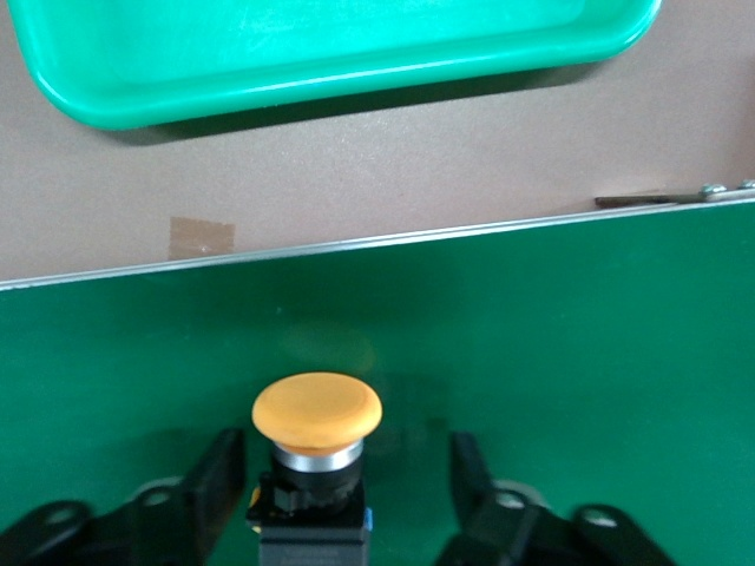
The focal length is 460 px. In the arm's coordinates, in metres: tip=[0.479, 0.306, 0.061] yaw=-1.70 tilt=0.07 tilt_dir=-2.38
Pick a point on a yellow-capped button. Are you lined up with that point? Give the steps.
Yellow-capped button: pixel (315, 414)
Going straight down, the gripper lands at: (350, 451)
Gap right in the picture ≈ -0.009 m
Gap up in the picture ≈ 0.029 m
Picture right, in the arm's axes = (cos(yaw), sin(yaw)) = (cos(-1.70), sin(-1.70)) = (-0.129, -0.992)
Picture up, in the arm's axes = (-sin(yaw), cos(yaw)) = (0.992, -0.129)
Move = gap right × picture right + gap up × picture up = -0.009 × (-0.129, -0.992) + 0.029 × (0.992, -0.129) = (0.030, 0.005) m
New position = tip + move = (0.479, 0.306) + (0.030, 0.005) = (0.509, 0.311) m
Distance to move = √(0.030² + 0.005²) = 0.030 m
Lined up (within 0.02 m)? 0.030 ≥ 0.02, so no
